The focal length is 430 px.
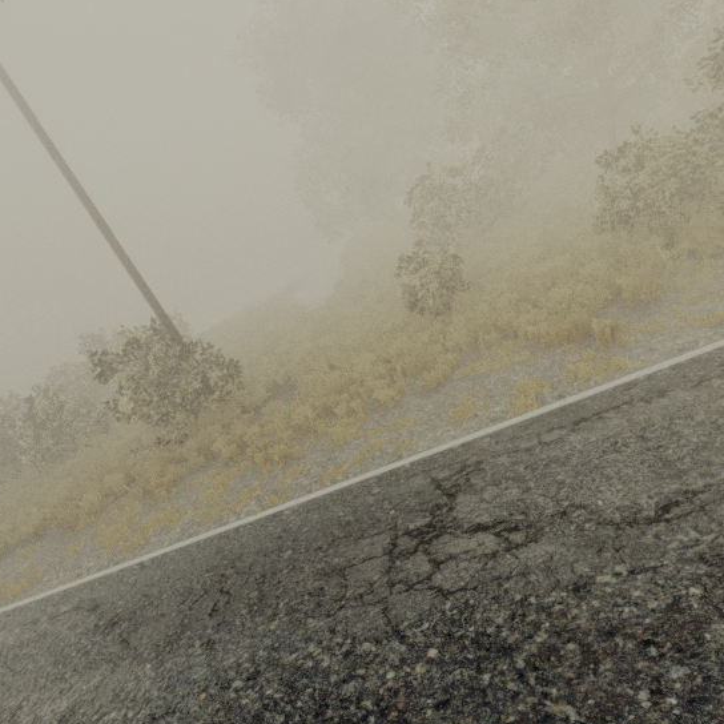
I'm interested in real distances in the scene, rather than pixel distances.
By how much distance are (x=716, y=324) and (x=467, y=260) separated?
9.69 meters

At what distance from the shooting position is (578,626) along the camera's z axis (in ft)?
11.6

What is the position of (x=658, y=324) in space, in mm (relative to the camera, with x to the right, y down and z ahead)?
(4896, -614, 7080)

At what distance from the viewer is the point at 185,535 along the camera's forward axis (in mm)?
7977

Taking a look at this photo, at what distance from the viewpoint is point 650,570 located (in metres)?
3.66

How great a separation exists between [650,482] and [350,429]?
525 centimetres

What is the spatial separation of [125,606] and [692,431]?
27.1ft

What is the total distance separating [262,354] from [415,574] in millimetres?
13531

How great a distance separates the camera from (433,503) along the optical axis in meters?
5.59

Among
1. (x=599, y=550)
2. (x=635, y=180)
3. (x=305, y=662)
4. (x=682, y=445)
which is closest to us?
(x=599, y=550)

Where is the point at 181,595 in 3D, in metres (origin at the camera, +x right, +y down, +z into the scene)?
(-2.68, 3.48, 6.21)

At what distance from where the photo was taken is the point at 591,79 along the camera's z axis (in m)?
21.7

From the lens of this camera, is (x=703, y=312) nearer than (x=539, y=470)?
No

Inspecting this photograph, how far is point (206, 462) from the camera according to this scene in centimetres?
1066

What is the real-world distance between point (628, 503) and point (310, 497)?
4.60 m

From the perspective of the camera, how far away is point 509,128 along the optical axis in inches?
730

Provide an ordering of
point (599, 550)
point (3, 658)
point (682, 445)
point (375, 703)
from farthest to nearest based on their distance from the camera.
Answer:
point (3, 658) → point (682, 445) → point (599, 550) → point (375, 703)

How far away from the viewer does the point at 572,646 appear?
3409 mm

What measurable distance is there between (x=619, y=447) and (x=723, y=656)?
2.39m

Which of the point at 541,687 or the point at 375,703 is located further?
the point at 375,703

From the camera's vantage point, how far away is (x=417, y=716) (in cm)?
345

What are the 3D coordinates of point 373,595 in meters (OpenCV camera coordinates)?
(0.12, 2.63, 4.69)

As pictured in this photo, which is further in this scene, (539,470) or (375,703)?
(539,470)
